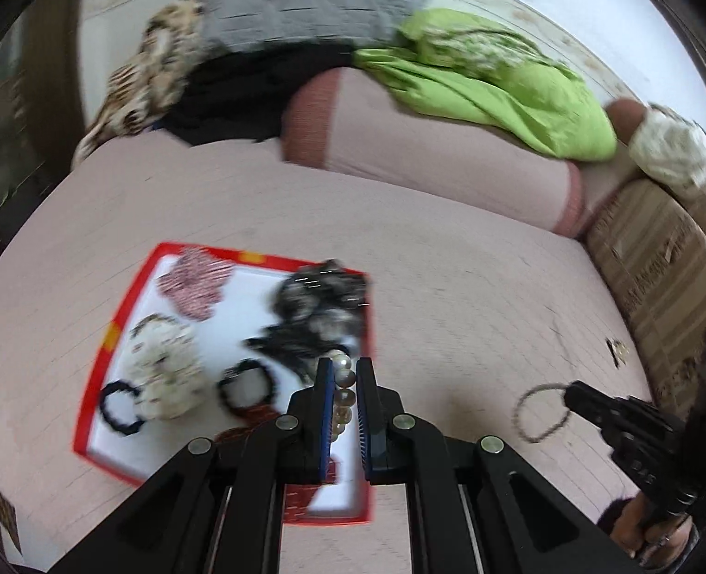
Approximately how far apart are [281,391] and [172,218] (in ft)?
1.013

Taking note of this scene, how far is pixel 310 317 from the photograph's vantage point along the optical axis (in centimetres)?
26.1

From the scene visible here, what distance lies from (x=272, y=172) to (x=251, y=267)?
0.854 feet

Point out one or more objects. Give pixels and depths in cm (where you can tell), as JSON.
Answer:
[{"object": "pink quilted bed", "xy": [464, 270], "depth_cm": 42.1}, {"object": "small clip", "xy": [616, 350]}, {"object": "striped cushion", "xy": [653, 280]}, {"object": "pale green bead bracelet", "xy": [540, 414]}, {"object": "pearl bracelet", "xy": [341, 391]}, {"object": "red tray", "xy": [92, 381]}]

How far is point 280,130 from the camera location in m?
0.563

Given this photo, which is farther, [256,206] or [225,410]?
[256,206]

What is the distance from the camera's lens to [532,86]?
0.421m

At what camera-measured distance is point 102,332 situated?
0.730 ft

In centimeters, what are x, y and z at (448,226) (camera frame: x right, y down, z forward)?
(17.5, -10.9, 49.2)

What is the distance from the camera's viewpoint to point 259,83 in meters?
0.474

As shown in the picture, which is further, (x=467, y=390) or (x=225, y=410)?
(x=467, y=390)

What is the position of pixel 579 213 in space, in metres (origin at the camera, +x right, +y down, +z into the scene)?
(0.648, -0.213, 0.607)

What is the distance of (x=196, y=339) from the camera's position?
0.248m

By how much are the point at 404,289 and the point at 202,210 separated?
12.61 inches

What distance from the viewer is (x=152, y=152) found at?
0.449 m

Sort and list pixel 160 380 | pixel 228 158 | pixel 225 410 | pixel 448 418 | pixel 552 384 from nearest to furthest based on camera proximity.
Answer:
1. pixel 160 380
2. pixel 225 410
3. pixel 448 418
4. pixel 552 384
5. pixel 228 158

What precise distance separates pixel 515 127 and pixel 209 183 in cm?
63.3

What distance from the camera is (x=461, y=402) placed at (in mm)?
280
